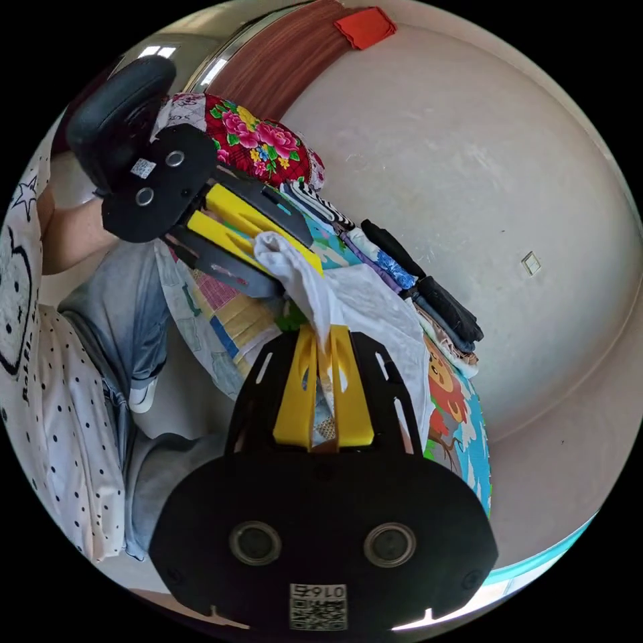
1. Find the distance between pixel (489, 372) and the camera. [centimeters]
100.6
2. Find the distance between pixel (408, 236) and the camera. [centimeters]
100.6
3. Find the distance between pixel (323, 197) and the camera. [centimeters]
114.4
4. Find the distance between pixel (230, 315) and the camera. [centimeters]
27.2
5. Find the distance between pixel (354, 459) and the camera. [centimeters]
4.7
